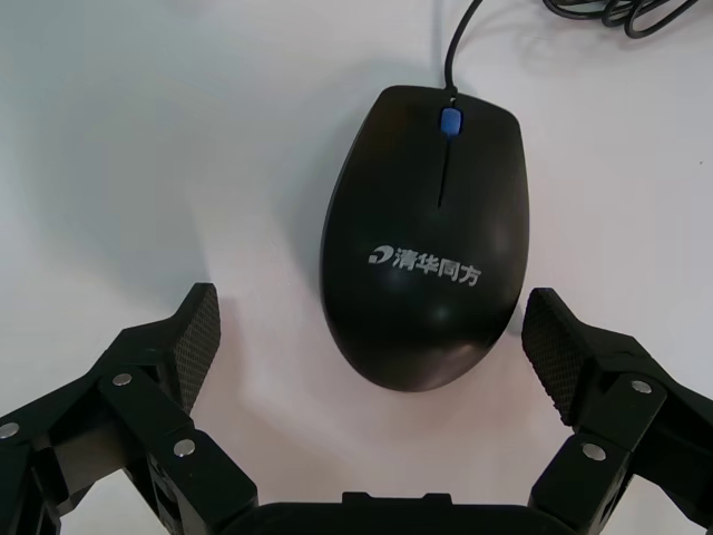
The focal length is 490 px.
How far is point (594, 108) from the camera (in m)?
0.203
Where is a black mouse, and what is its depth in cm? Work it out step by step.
Pixel: (427, 227)
Edge pixels: (324, 229), (527, 251)
Span in the image = sqrt((527 - 324)**2 + (251 - 229)**2) = 204 px
Actual span ~ 6.1 cm
Depth = focal length * actual span / span in the image = 490 * 6.1 / 204 = 14.7 cm
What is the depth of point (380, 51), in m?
0.210
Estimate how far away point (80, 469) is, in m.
0.094
